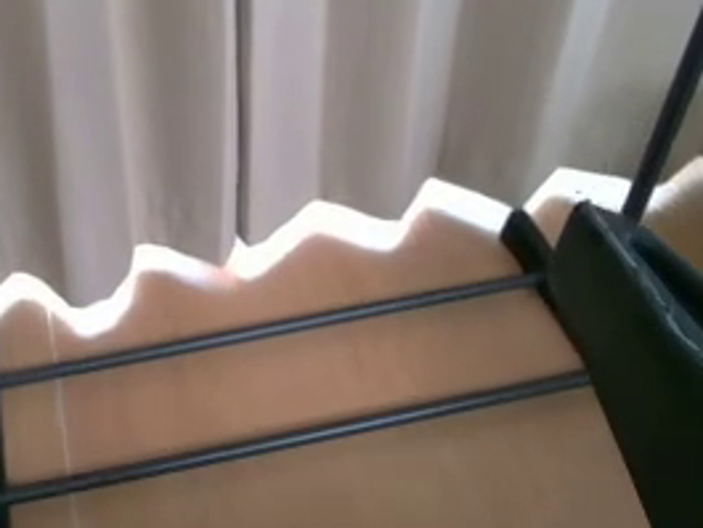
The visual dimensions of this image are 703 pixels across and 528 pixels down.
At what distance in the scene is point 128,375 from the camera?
1.061 m

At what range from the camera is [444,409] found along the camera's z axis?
3.477 feet

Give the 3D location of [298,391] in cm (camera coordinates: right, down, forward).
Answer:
(-6.7, 15.4, 106.8)

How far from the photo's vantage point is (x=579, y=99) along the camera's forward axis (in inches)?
50.47

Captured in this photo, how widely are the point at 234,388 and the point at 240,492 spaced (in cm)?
14.5

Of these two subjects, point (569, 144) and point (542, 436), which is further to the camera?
point (569, 144)

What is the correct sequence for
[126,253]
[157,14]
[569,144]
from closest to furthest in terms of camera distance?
1. [157,14]
2. [126,253]
3. [569,144]

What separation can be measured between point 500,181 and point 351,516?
1.764ft

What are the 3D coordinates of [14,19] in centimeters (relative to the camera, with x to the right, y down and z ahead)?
(-33.7, -24.8, 84.0)

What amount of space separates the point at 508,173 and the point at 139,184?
0.505 m

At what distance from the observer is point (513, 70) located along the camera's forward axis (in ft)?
3.787

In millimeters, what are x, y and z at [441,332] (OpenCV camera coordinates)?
(108, 88, 1153)

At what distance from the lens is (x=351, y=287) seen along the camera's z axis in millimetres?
1199

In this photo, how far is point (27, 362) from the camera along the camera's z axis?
3.472ft

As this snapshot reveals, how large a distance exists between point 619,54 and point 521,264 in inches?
11.78

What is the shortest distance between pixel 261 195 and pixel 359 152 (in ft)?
0.476

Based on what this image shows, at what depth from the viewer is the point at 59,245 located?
1.031m

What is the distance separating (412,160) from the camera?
3.851 feet

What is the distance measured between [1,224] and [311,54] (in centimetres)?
43.3

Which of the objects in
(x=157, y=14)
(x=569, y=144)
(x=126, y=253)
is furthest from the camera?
(x=569, y=144)

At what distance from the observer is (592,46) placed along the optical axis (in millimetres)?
1226

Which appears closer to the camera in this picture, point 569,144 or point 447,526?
point 447,526
